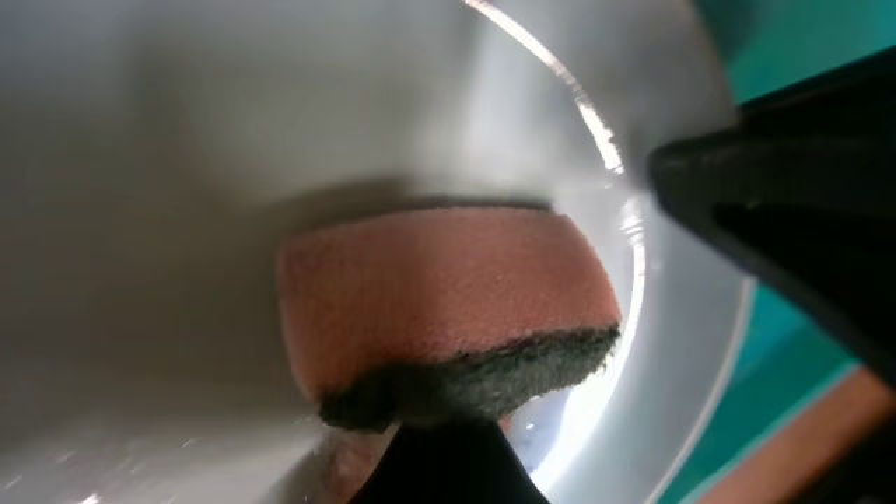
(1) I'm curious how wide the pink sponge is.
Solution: 35 mm
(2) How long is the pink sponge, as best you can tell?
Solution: 56 mm
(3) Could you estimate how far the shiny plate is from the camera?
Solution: 67 mm
